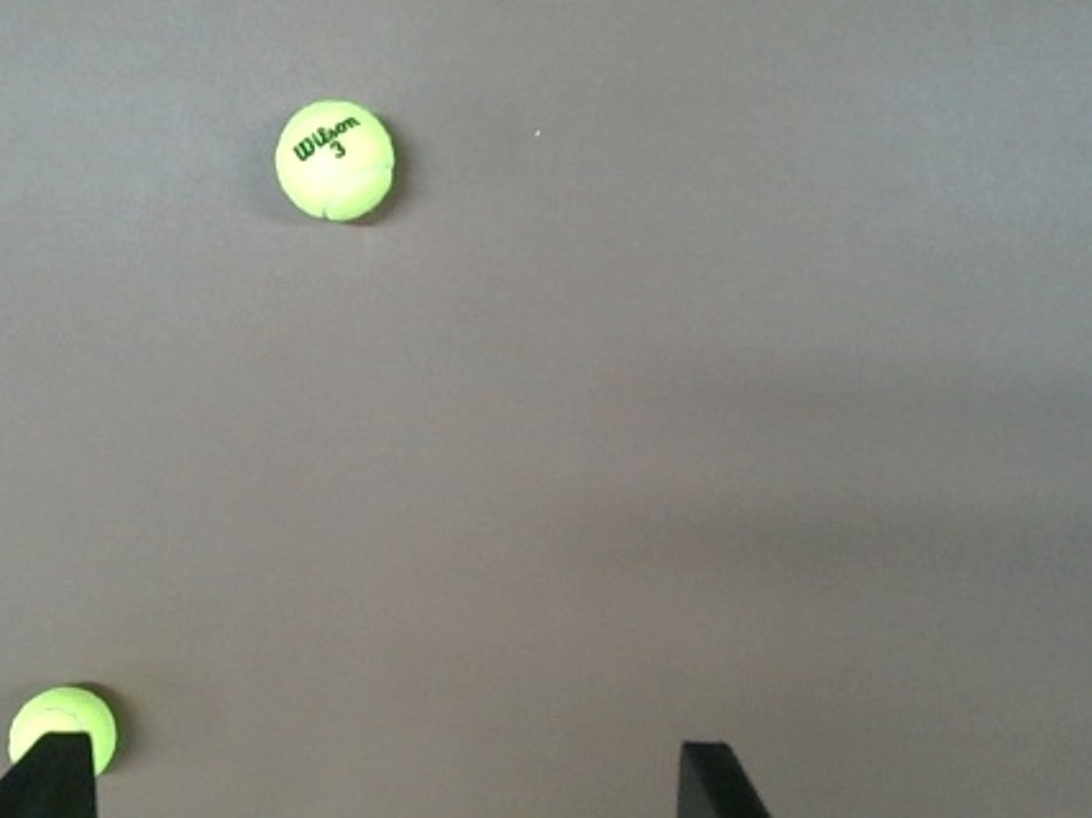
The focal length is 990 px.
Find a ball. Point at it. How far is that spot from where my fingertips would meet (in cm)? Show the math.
Where the fingertips would meet: pixel (388, 797), depth ≈ 16.4 cm
Ball: pixel (336, 157), depth ≈ 56.0 cm
Ahead = object depth − fingertip depth = 56.0 − 16.4 = 39.6 cm
Right of the fingertips ≈ -5.4 cm
Down from the fingertips ≈ -21.2 cm
Distance = √(ahead² + right² + down²) = √(39.6² + (-5.4)² + (-21.2)²) = 45.2 cm
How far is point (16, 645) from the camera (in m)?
0.68
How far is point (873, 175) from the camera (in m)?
0.61
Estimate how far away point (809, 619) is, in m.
0.66
